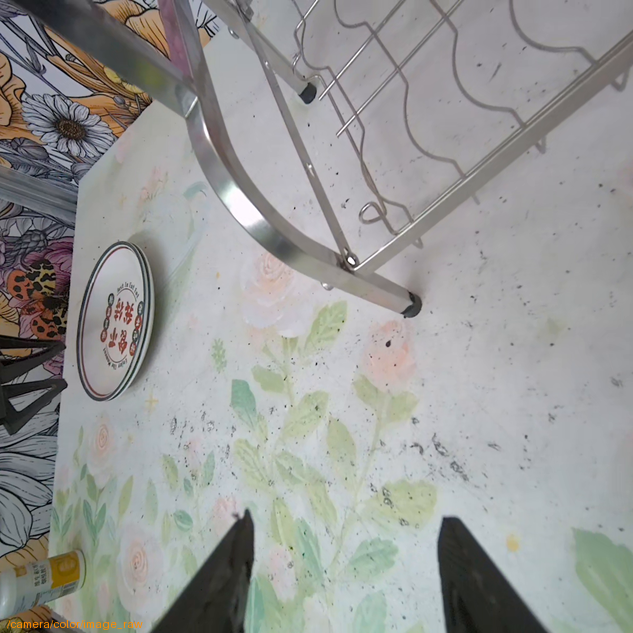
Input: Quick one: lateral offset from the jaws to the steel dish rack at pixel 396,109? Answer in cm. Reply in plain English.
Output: I need to move sideways to line up with the steel dish rack at pixel 396,109, and the move is 4.4 cm to the right.
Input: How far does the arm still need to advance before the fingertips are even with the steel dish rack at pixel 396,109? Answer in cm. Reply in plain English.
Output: In the gripper's forward direction, the gap from the tips to the steel dish rack at pixel 396,109 measures 25.9 cm.
